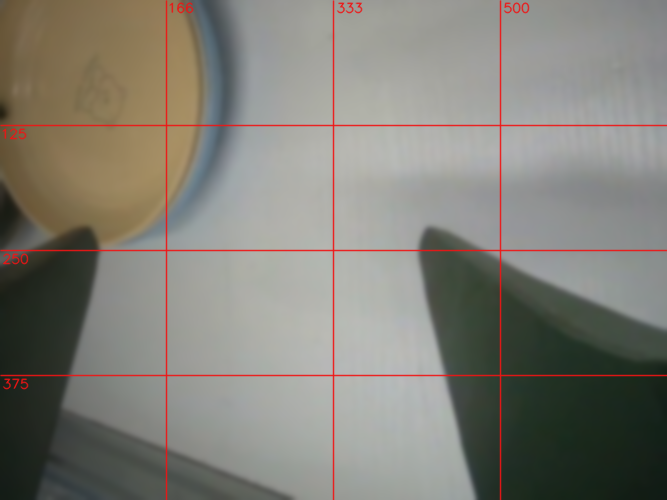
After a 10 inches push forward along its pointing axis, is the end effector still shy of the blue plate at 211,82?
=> no
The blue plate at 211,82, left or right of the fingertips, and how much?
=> left: 1.0 inches
